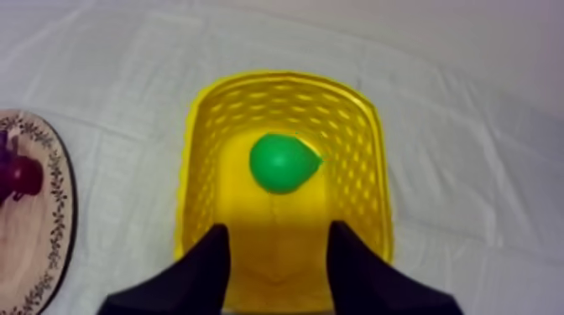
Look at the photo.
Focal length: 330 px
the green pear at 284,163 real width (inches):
2.6
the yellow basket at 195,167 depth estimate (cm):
26.8
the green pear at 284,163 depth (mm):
329
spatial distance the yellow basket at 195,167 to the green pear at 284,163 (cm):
9.6
